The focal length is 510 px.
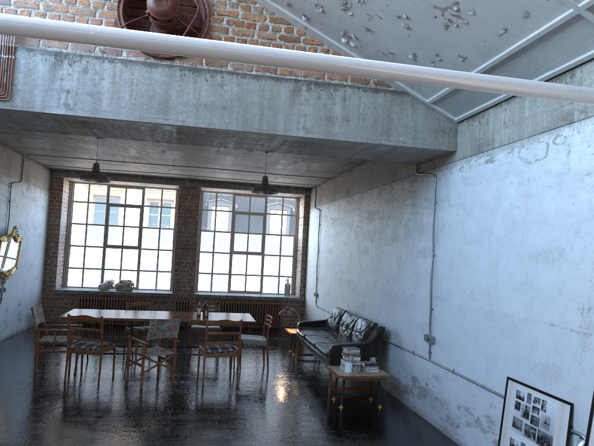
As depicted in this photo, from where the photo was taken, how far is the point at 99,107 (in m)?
5.53

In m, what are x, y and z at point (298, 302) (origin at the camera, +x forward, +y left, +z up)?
(14.31, -0.04, -2.20)

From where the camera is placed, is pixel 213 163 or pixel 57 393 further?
pixel 213 163

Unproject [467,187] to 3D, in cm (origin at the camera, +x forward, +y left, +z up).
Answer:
(602, -199, 41)

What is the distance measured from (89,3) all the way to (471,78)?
15.1 ft

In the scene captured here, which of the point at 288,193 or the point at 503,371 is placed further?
the point at 288,193

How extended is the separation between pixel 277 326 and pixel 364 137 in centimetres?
905

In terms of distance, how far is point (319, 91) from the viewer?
6008mm

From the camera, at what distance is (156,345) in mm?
10769

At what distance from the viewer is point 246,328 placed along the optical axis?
44.6ft

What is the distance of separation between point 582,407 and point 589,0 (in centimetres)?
307

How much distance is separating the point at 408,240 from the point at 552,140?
3228 millimetres

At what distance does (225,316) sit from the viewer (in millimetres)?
9124

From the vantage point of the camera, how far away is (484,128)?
18.8 ft

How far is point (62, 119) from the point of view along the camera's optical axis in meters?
5.71

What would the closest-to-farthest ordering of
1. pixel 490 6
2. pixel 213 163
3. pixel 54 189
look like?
pixel 490 6 → pixel 213 163 → pixel 54 189

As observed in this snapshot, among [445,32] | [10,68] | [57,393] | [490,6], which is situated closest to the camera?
[490,6]

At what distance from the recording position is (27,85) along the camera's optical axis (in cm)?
539

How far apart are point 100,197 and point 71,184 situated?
820mm

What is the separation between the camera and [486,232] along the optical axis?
5.55 meters

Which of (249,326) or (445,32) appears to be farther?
(249,326)

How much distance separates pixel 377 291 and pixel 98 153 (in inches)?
245

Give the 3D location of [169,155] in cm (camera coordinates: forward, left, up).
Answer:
(1038, 258, 135)
